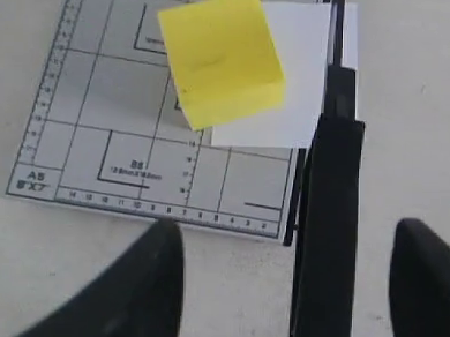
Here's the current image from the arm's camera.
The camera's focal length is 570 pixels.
> In image terms, is the bright yellow solid cube left of the end effector?
yes
> Hey, is the white paper at column 299, row 24 within 70 cm of your fingertips right now?
yes
> Looking down the gripper's axis, how far ahead of the tips is the bright yellow solid cube? Answer in a sentence.
The fingertips would draw level with the bright yellow solid cube after a forward move of 20.9 cm.
